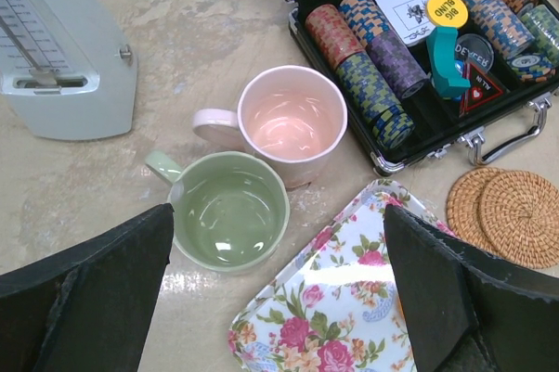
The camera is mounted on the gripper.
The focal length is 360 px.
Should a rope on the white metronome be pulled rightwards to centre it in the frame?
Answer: Yes.
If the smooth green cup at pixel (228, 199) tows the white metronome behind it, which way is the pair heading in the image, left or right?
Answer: Right.
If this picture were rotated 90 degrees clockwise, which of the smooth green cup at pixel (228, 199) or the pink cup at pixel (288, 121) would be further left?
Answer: The smooth green cup.
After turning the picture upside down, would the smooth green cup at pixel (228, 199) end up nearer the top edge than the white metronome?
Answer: Yes.
